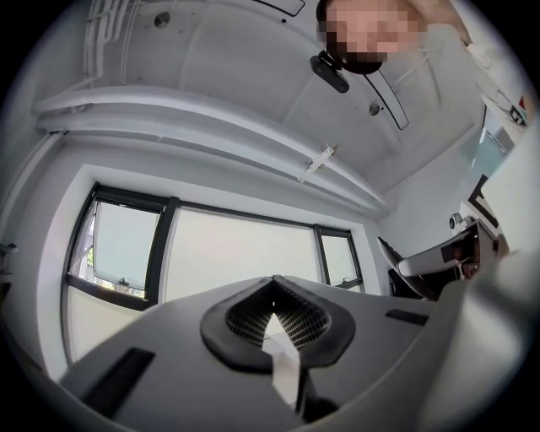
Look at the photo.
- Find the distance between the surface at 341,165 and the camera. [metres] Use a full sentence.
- Measured from the camera, the surface at 341,165 is 1.067 m away.
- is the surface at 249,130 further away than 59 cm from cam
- yep
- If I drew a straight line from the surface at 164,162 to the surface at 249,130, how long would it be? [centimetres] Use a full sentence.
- In the real scene, the surface at 164,162 and the surface at 249,130 are separated by 71.9 cm, point to point.
